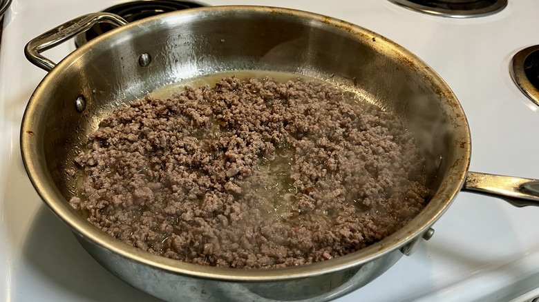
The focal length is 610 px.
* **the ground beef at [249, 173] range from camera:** 43.9 cm
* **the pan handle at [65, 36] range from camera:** 45.5 cm
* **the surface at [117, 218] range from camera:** 40.4 cm
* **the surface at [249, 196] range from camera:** 42.2 cm
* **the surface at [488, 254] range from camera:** 40.0 cm
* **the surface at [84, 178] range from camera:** 43.8 cm
